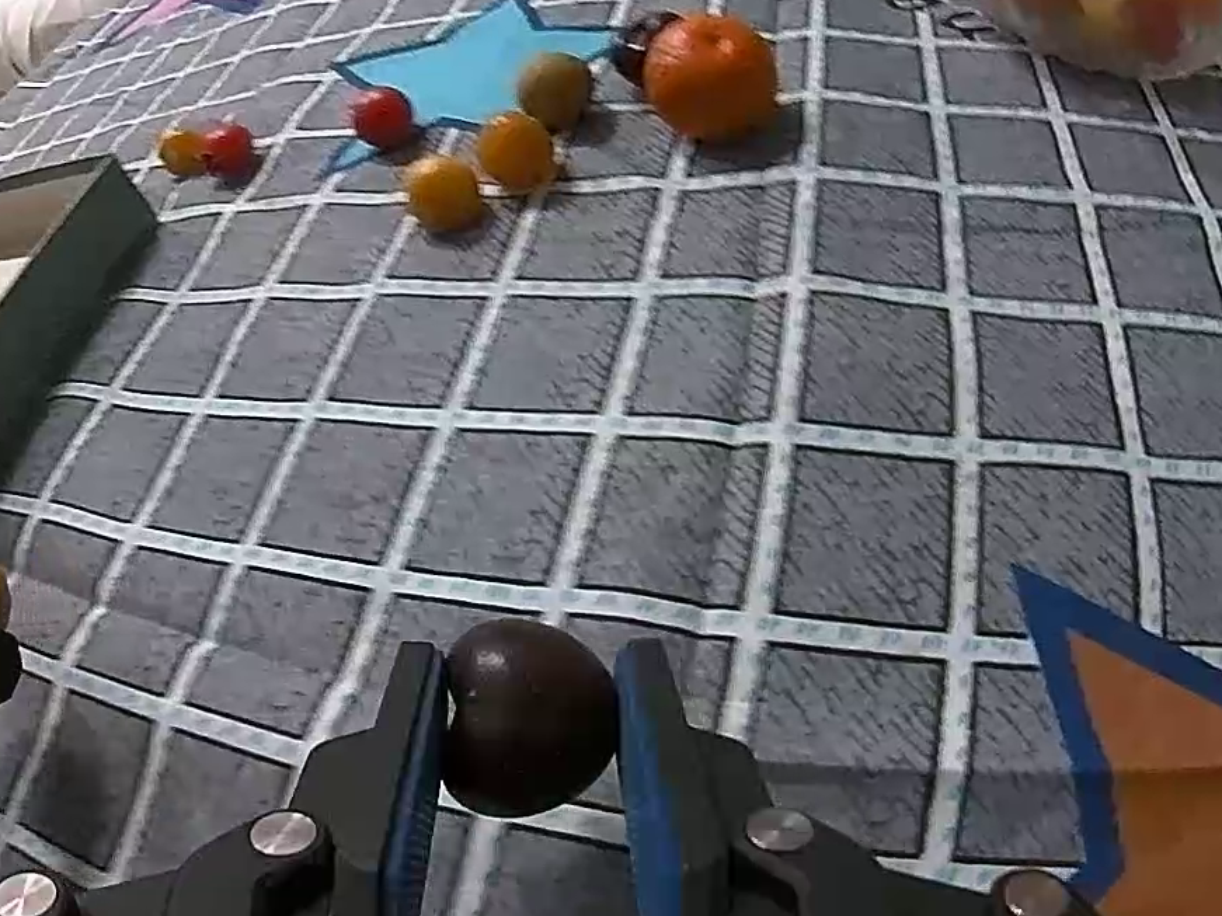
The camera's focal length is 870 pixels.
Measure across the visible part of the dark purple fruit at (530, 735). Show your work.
Real size ≈ 2.7 cm
Endpoints: (530, 620), (530, 815)
Size in the image = 815 − 620 = 195 px
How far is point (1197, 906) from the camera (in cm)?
9.7
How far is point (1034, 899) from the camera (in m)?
0.060
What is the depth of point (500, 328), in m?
0.216
